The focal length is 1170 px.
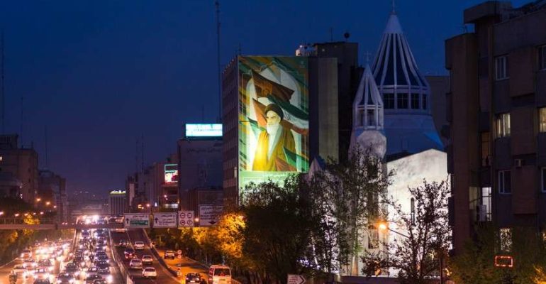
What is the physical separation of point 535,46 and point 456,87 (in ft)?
28.0

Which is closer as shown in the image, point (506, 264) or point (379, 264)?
point (506, 264)

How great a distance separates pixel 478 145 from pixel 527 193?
7.02 metres

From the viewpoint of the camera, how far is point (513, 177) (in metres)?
52.5

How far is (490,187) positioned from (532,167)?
567 centimetres

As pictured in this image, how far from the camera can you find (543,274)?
43.8 m

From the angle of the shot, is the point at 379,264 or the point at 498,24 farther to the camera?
the point at 379,264

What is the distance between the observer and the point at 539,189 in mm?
50906

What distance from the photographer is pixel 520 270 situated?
4616 cm

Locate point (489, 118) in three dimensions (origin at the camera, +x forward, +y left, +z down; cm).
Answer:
(5591, -1032, -113)

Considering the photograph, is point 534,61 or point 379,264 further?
point 379,264

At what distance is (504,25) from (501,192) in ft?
25.0

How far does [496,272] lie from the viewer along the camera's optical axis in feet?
159

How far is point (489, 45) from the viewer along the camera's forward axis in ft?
178

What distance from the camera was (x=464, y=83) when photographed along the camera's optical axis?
2303 inches

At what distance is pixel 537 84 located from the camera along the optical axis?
50.9m

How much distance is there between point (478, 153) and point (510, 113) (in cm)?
588

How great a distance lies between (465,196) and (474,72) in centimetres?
619

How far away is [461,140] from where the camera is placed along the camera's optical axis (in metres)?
58.6

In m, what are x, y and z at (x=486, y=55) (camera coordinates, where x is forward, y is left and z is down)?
(57.06, -10.36, -4.23)

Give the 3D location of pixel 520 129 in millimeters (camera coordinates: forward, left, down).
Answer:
(51906, -10965, -549)
